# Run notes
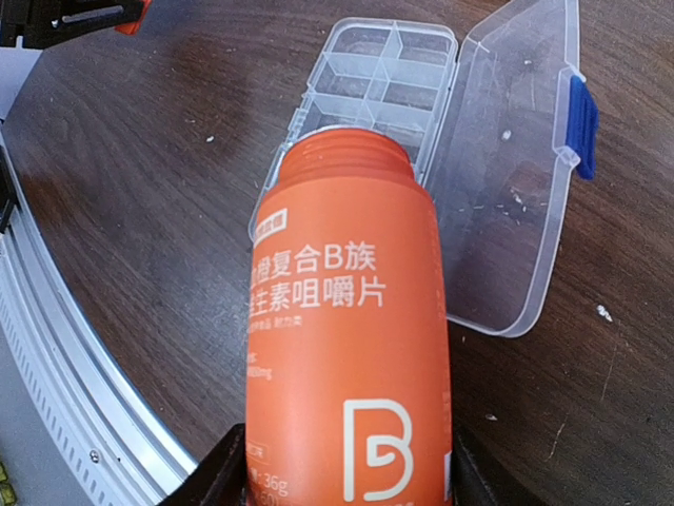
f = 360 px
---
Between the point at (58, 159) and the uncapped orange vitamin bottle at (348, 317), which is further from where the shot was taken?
the point at (58, 159)
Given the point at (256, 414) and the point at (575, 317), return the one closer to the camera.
the point at (256, 414)
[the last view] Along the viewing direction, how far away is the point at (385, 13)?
17.6 cm
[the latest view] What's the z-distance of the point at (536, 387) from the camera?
12.4 cm
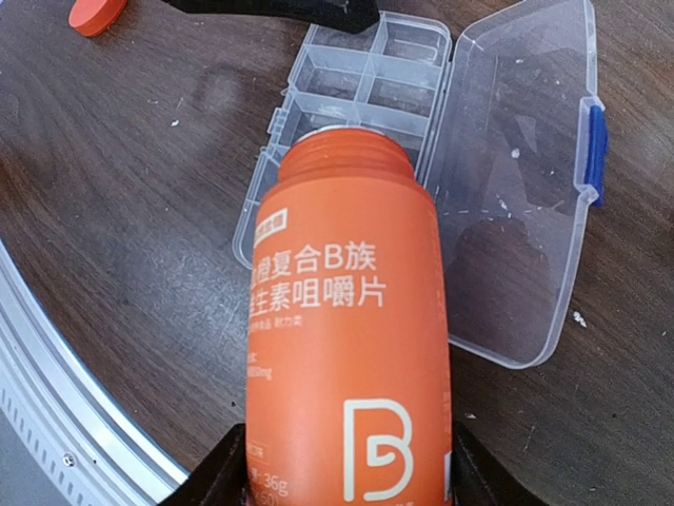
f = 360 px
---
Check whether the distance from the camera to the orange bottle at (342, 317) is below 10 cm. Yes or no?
yes
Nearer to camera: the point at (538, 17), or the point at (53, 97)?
the point at (538, 17)
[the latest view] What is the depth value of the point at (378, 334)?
7.0 cm
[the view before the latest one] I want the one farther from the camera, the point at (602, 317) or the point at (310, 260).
the point at (602, 317)
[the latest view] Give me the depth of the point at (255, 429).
7.1 cm
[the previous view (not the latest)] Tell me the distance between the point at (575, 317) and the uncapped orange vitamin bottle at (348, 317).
11.0 cm
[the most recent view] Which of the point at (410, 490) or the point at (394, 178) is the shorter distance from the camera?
the point at (410, 490)
